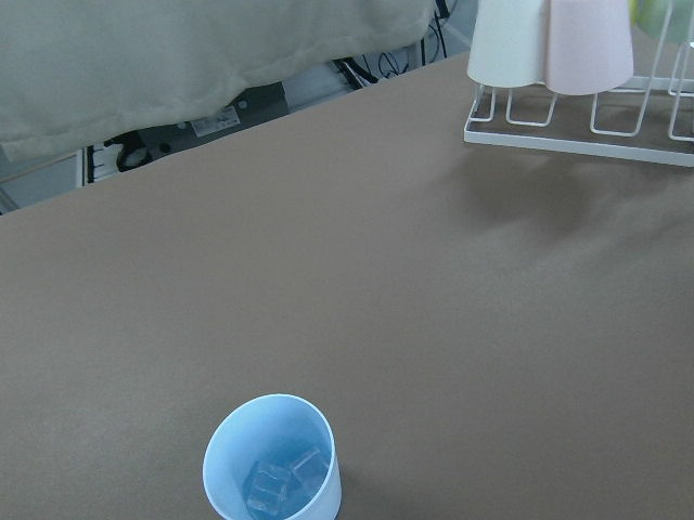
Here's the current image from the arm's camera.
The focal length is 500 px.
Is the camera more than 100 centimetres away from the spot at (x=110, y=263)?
nope
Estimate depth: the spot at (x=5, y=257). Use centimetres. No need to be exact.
56 centimetres
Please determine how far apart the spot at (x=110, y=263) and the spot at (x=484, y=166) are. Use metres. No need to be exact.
0.41 metres
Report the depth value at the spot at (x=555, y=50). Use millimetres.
444 millimetres
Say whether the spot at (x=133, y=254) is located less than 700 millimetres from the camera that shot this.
yep
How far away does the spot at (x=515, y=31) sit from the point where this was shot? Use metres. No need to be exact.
0.44 metres
